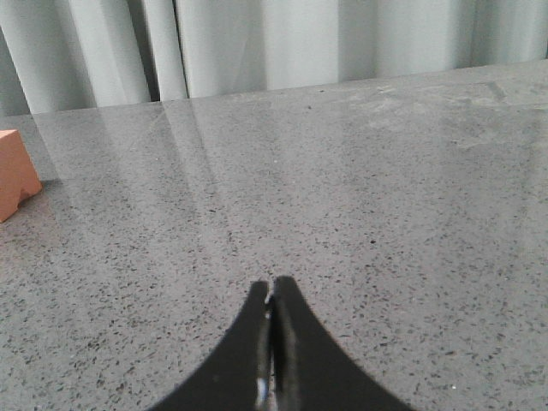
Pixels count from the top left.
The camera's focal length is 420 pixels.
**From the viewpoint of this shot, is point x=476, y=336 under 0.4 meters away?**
yes

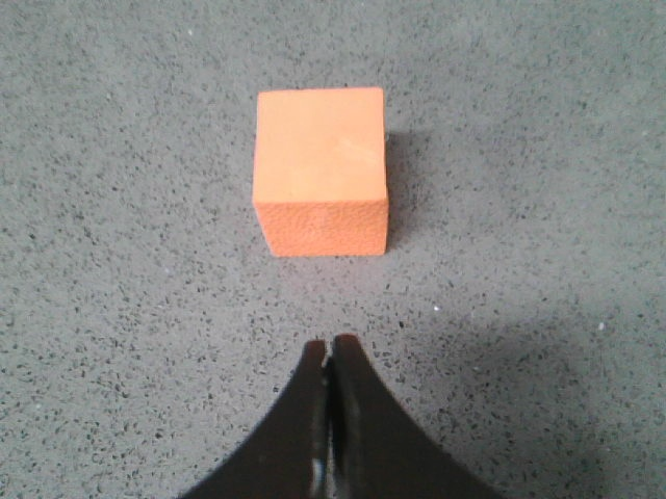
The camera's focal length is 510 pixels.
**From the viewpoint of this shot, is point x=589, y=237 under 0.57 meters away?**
yes

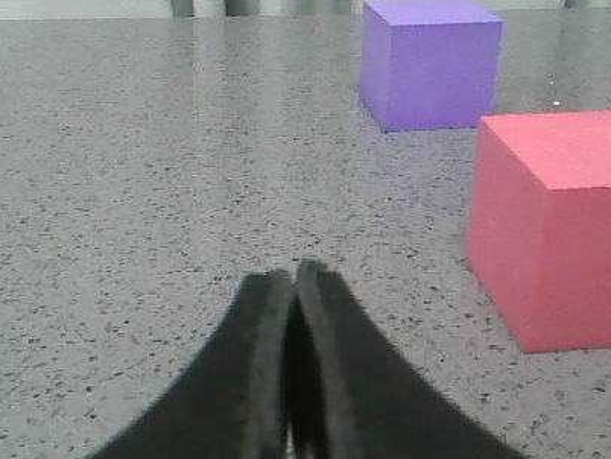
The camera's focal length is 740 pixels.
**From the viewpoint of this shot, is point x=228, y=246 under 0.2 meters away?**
no

